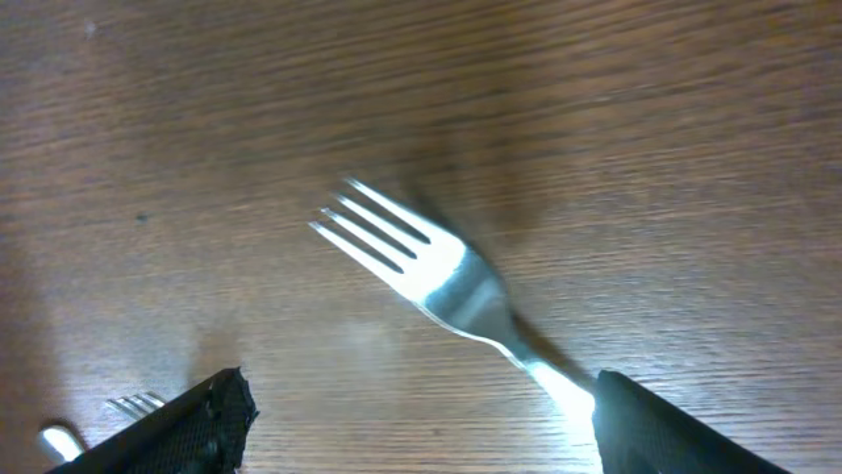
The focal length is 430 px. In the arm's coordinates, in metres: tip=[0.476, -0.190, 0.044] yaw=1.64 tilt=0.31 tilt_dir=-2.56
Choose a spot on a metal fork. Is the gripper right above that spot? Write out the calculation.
Metal fork: pixel (437, 271)
Going straight down, the gripper lands at: (440, 317)
Offset right in the picture ~ -0.001 m
Offset up in the picture ~ 0.016 m
Picture right, in the arm's axes = (cos(yaw), sin(yaw)) = (cos(1.64), sin(1.64)) = (-0.069, 0.998)
Picture up, in the arm's axes = (-sin(yaw), cos(yaw)) = (-0.998, -0.069)
Move = offset right * picture right + offset up * picture up = -0.001 * (-0.069, 0.998) + 0.016 * (-0.998, -0.069) = (-0.016, -0.002) m
Target = tip + move = (0.476, -0.190) + (-0.016, -0.002) = (0.460, -0.192) m
Distance to move = sqrt((-0.016)**2 + (-0.002)**2) = 0.016 m
Lined up (within 0.02 m)? 0.016 < 0.02, so yes
